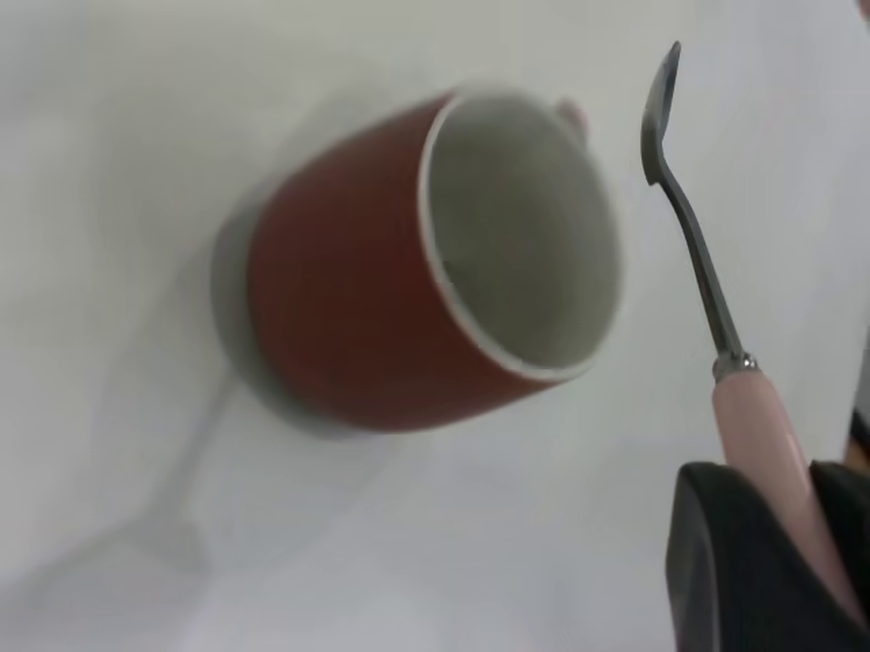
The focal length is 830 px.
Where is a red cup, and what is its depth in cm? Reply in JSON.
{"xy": [432, 268], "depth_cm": 19.7}
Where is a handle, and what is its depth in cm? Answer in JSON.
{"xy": [759, 442], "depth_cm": 11.9}
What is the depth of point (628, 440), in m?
0.382
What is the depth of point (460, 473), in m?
0.311
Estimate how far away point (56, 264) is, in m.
0.229
